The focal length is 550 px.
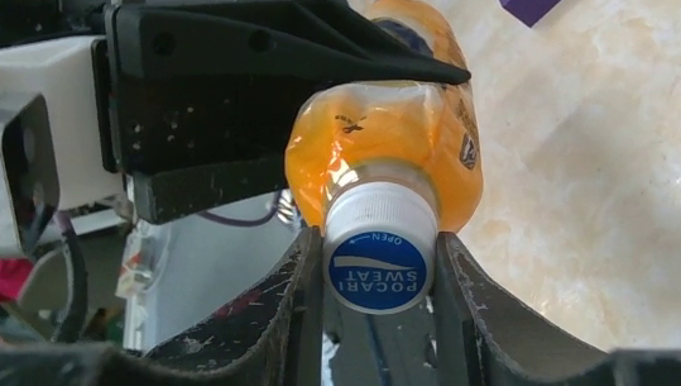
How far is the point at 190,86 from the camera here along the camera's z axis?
20.4 centimetres

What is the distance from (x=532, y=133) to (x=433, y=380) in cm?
17.5

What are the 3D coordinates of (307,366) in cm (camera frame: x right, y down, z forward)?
(-0.5, 2.6, 8.6)

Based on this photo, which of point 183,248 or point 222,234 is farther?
point 183,248

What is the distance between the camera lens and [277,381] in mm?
67

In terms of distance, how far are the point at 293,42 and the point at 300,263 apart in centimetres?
10.4

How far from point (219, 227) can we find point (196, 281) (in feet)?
0.253

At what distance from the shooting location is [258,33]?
0.635ft

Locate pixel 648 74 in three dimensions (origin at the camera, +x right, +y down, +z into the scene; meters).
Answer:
(0.175, -0.067, 0.289)

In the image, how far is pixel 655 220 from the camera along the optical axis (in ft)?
0.871

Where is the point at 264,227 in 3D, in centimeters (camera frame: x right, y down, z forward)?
(-8.2, 3.7, 62.4)

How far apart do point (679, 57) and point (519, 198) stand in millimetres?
123

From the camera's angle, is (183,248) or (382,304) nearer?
(382,304)

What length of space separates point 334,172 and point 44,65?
0.101m

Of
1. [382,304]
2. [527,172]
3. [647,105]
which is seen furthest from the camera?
[527,172]

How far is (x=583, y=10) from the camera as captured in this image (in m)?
0.341

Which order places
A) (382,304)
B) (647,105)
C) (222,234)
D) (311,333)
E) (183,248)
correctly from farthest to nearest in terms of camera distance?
(183,248) → (222,234) → (647,105) → (382,304) → (311,333)

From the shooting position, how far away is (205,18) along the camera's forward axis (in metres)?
0.184

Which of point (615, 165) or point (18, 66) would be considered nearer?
point (18, 66)

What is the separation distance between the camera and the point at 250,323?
0.287 feet

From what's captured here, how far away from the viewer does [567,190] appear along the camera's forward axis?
1.034 feet

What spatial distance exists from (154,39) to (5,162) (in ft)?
0.187

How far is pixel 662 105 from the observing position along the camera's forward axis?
27.8 cm
